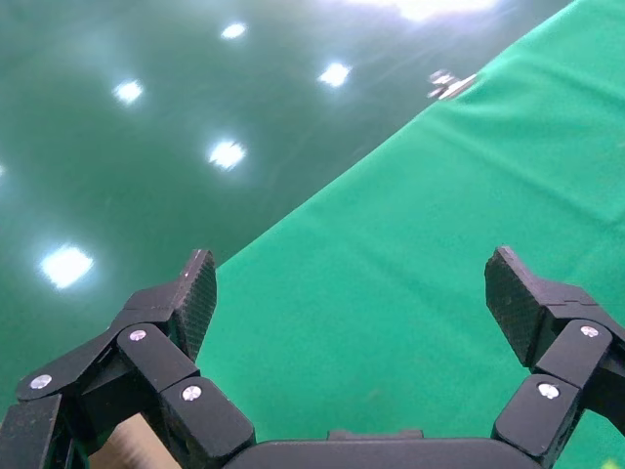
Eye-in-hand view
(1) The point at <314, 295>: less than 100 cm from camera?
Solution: yes
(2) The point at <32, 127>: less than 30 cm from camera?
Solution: no
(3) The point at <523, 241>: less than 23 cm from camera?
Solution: no
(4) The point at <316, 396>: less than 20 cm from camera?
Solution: no
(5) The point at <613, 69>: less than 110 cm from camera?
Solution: yes
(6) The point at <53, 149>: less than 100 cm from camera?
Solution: yes
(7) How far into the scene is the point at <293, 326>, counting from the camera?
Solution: approx. 49.2 cm
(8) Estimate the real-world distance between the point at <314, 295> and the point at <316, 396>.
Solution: approx. 11.7 cm
